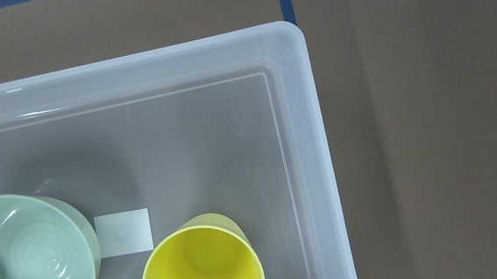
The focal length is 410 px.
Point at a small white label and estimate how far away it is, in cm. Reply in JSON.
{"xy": [124, 230], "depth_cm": 33.9}
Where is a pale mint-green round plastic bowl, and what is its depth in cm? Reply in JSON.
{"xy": [21, 258], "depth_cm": 33.3}
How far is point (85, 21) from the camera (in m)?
0.343
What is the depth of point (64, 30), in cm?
34.3
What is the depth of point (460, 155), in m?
0.343
